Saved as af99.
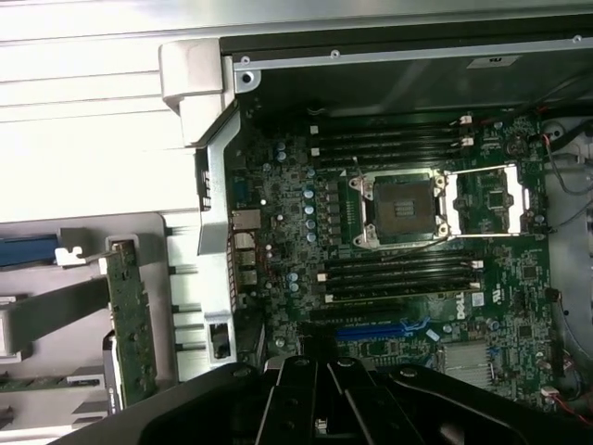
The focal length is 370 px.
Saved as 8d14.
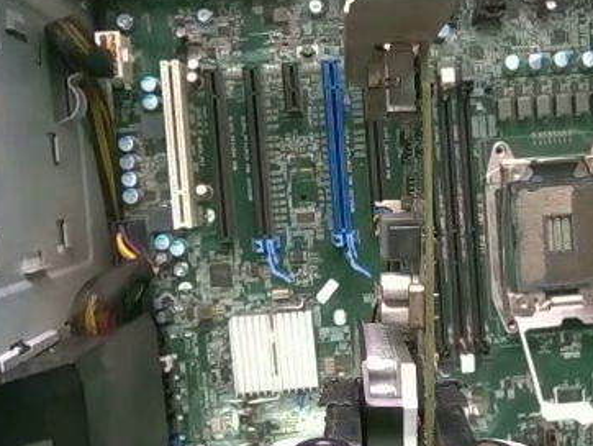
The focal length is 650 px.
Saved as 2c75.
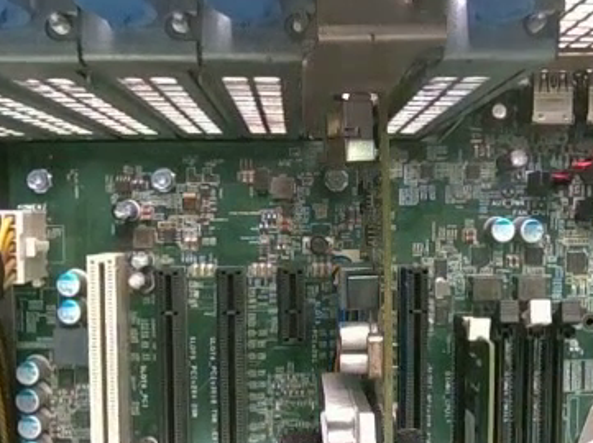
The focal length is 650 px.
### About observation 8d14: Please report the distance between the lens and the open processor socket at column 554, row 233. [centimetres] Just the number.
33.5

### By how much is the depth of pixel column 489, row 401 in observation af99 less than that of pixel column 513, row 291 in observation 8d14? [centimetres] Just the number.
25.0

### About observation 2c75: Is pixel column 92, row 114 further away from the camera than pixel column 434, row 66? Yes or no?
Yes

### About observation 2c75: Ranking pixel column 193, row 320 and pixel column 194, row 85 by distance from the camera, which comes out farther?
pixel column 193, row 320

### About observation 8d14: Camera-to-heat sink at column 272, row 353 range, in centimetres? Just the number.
34.4

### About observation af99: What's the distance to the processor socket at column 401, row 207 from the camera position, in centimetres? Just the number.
35.1

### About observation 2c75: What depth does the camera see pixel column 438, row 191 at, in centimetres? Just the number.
22.0

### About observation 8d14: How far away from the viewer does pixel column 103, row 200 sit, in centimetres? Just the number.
34.2

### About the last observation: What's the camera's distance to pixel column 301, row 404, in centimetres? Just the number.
21.9

